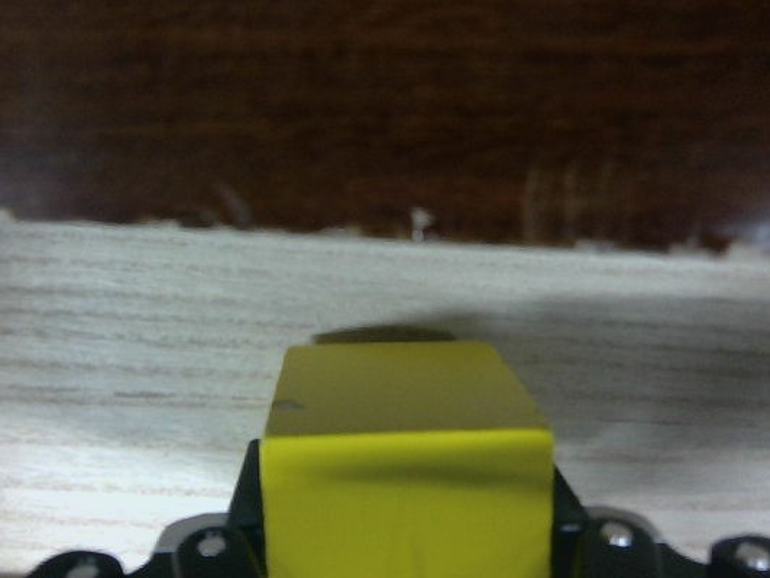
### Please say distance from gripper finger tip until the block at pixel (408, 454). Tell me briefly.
The block at pixel (408, 454) sits 0.051 metres from the gripper's fingertips.

